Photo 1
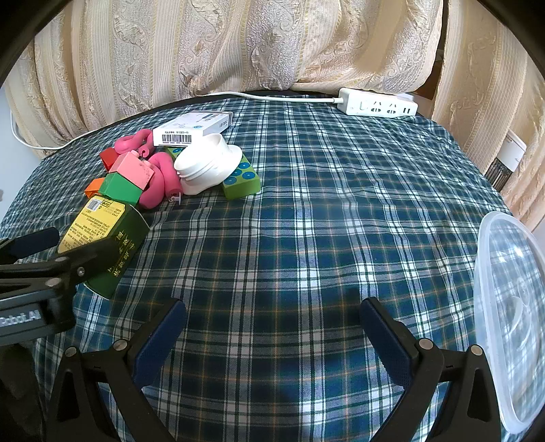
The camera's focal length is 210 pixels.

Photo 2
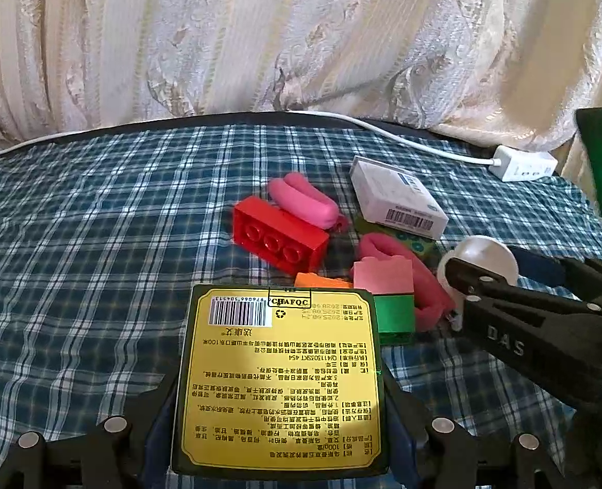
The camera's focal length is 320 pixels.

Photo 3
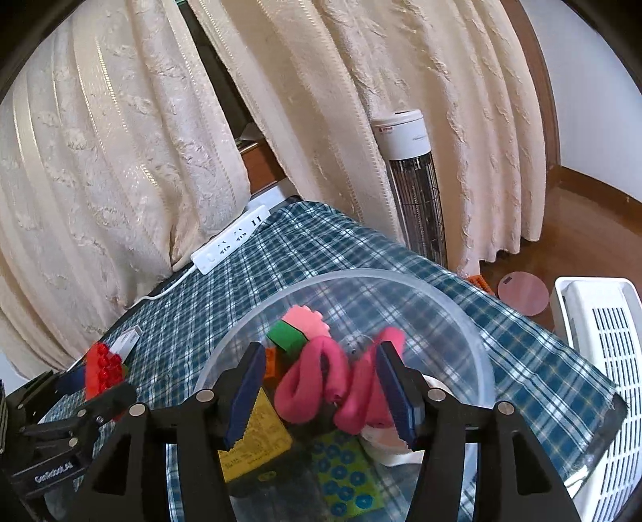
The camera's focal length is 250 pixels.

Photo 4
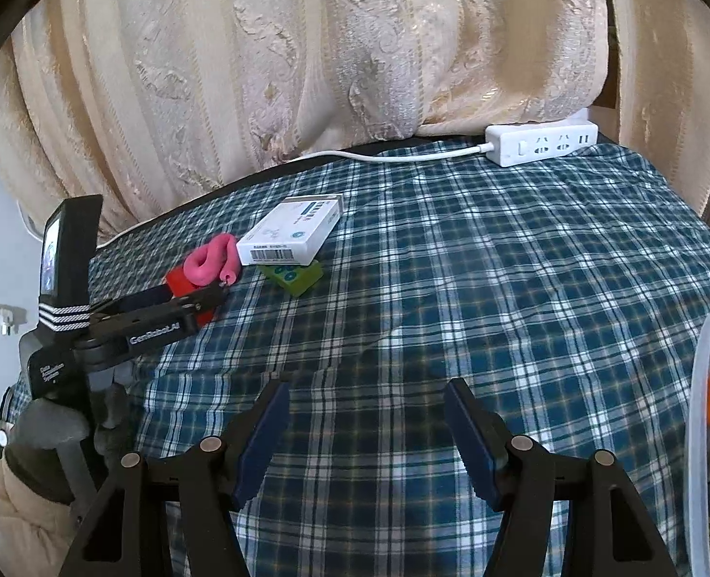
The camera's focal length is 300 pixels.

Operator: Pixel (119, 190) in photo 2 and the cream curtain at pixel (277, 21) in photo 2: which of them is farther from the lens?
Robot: cream curtain at pixel (277, 21) in photo 2
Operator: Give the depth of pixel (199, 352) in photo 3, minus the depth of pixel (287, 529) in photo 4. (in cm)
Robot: 15.8
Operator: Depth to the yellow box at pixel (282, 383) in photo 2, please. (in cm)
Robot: 8.7
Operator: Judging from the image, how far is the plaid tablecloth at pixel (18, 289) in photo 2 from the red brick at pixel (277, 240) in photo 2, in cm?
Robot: 20.2
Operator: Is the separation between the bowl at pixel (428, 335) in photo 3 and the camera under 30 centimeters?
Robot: yes
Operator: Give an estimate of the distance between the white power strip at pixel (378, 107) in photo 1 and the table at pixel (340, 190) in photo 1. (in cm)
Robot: 25.9
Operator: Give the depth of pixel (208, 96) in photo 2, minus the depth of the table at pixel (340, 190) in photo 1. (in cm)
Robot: 21.8
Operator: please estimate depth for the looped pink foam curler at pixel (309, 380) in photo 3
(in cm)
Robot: 14.9
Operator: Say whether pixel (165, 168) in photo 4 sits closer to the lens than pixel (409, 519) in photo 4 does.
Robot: no
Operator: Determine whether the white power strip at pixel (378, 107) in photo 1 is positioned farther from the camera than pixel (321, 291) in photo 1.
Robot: yes
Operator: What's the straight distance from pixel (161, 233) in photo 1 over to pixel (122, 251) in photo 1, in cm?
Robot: 3.4
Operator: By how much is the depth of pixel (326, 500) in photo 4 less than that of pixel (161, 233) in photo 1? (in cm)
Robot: 2.1
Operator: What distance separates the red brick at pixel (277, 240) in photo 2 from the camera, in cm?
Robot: 19.6
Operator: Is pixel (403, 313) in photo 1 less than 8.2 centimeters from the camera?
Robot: no
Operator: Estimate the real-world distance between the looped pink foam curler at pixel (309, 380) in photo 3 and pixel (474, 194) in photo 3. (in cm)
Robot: 87.6
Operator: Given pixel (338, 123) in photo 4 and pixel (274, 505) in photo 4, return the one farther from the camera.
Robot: pixel (338, 123) in photo 4
